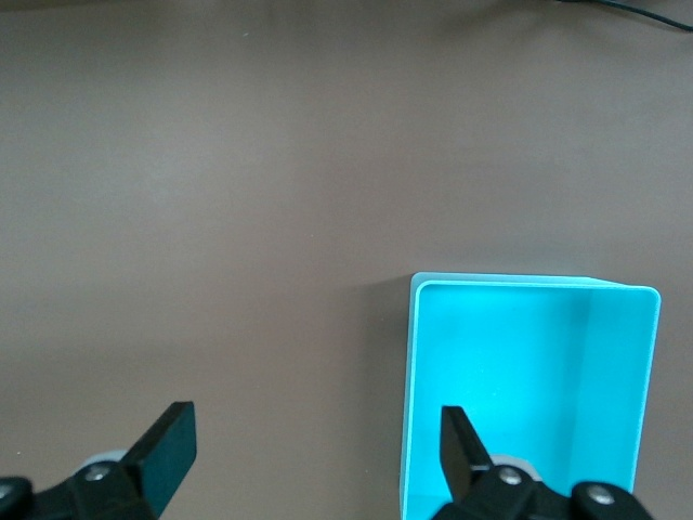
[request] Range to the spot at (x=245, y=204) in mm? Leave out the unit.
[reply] 498
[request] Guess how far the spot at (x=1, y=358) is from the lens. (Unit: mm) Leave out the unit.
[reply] 529
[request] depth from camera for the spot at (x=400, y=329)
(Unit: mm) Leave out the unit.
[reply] 517
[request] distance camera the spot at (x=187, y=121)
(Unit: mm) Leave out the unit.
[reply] 485
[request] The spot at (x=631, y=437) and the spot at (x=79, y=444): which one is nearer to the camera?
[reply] spot at (x=631, y=437)
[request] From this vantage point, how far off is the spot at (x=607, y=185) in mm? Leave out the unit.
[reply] 491
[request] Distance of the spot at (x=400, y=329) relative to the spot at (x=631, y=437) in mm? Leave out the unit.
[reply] 271
